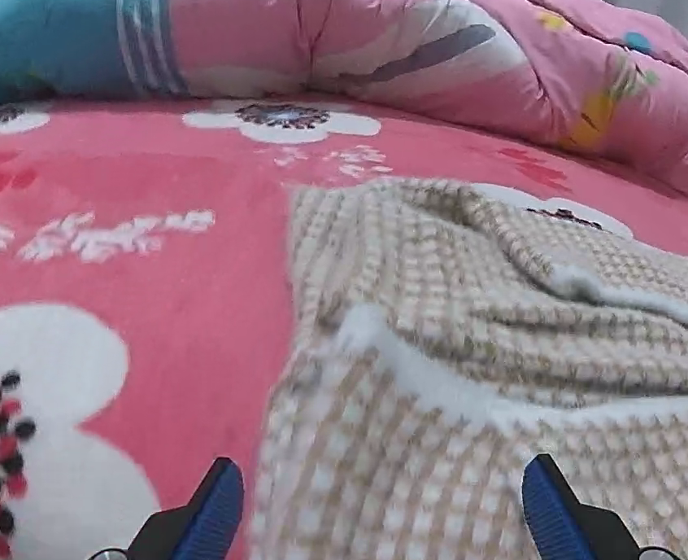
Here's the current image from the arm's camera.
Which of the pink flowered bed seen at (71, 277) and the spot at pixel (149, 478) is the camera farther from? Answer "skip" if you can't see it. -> The pink flowered bed seen at (71, 277)
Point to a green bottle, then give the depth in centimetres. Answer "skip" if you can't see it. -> skip
